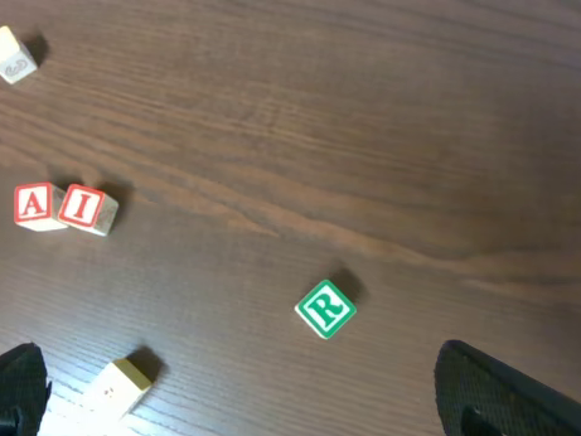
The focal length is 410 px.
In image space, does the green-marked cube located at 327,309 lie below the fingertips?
No.
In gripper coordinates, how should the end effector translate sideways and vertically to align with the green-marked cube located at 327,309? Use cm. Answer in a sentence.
It's 6.2 centimeters right and 9.6 centimeters down in the gripper's frame.
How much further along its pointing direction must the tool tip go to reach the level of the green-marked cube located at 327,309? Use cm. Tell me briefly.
Estimated 15.7 centimeters.
